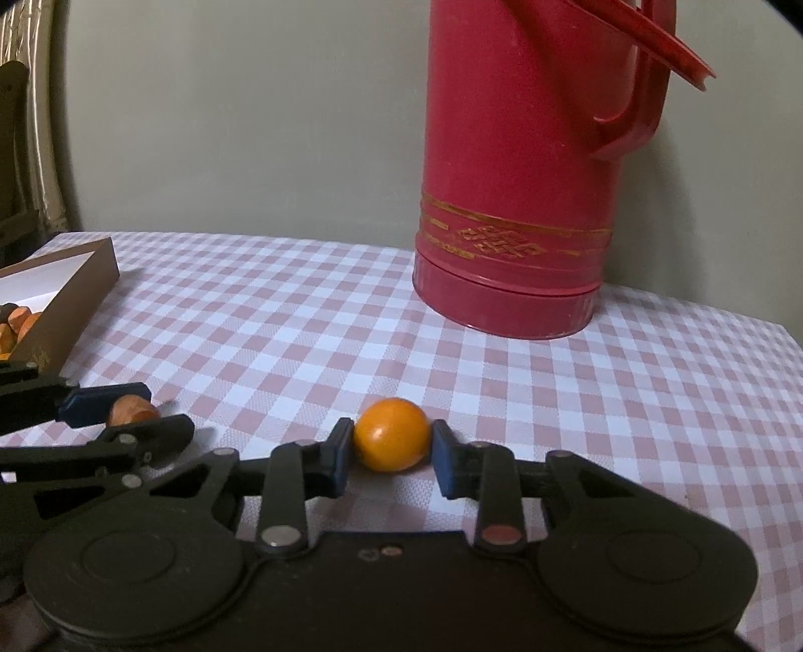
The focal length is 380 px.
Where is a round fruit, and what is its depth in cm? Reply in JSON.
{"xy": [391, 433], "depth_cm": 13.1}
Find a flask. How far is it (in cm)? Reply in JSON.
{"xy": [517, 190], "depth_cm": 19.6}
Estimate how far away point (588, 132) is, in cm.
16.3
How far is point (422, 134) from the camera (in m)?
0.323
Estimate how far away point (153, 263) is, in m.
0.338
